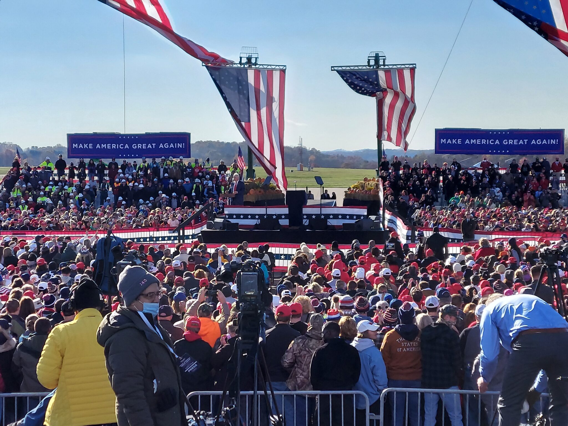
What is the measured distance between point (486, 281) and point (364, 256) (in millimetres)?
4494

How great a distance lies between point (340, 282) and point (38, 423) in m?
6.36

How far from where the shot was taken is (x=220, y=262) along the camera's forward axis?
14781 millimetres

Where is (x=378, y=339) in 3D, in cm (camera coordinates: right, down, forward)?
(102, 137, 748)

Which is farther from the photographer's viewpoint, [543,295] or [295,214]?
[295,214]

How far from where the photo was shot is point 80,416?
4.65m

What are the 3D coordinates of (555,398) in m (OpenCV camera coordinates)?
(2.11, 1.44, 5.38)

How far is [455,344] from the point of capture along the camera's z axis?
6664 millimetres

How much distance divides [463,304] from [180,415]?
5870 millimetres

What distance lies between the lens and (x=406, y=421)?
6.58 m

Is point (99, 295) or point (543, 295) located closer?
point (99, 295)

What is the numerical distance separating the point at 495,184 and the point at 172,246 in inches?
853

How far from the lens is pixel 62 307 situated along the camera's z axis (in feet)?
19.8

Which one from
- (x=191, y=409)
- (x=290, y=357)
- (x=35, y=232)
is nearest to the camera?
(x=191, y=409)

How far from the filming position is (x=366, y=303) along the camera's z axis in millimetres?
7645

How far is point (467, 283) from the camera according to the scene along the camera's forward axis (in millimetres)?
11547

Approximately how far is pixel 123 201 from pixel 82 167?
245 inches

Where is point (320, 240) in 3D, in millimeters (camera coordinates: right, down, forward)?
(1285, 972, 24391)

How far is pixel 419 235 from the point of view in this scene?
22500 millimetres

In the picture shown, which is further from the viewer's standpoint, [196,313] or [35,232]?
[35,232]

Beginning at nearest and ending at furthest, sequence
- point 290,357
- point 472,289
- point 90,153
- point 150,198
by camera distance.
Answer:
point 290,357
point 472,289
point 150,198
point 90,153

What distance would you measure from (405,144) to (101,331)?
31005mm

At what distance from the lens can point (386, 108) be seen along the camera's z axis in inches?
1331
